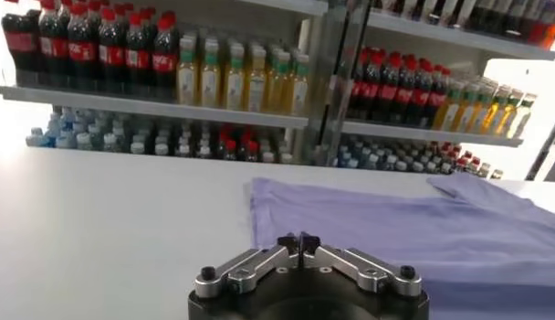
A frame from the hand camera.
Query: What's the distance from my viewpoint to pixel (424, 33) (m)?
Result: ~1.007 m
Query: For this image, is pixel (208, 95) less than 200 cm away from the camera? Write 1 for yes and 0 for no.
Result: 1
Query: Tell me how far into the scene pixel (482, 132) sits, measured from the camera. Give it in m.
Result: ~1.218 m
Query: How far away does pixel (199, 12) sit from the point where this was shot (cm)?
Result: ~111.0 cm
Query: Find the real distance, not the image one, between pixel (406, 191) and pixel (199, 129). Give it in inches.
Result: ~33.6 in
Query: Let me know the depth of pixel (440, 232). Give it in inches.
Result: ~15.6 in
